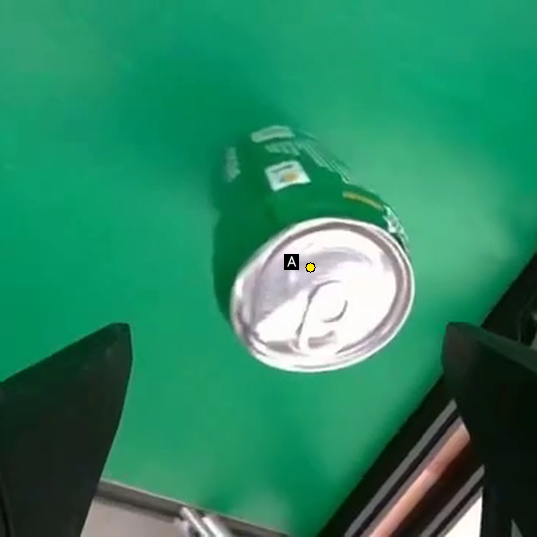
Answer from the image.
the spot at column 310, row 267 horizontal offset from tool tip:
0.7 cm right
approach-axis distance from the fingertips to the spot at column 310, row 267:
3.9 cm
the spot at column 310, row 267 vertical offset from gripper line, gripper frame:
0.5 cm up
